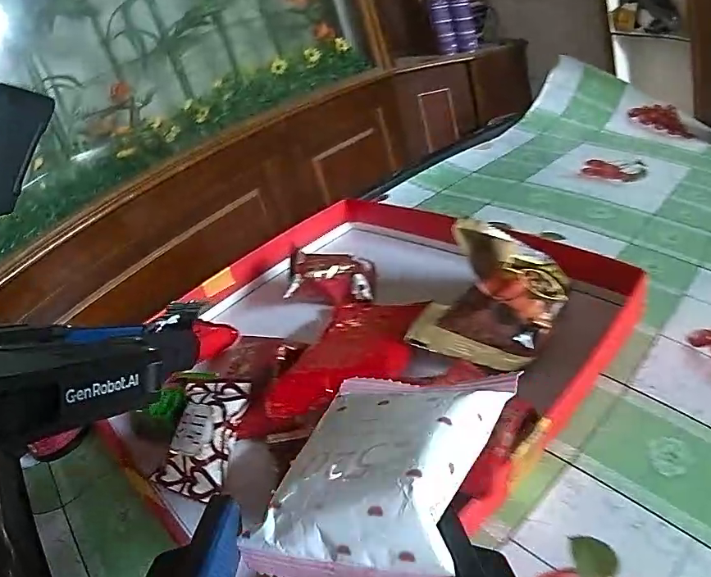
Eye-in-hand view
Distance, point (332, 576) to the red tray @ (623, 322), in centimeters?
20.4 cm
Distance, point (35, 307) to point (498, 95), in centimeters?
144.0 cm
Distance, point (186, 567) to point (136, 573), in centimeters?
15.9 cm
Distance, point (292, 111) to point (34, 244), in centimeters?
67.0 cm
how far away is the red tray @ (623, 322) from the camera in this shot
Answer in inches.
9.2 in
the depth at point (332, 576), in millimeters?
93 mm
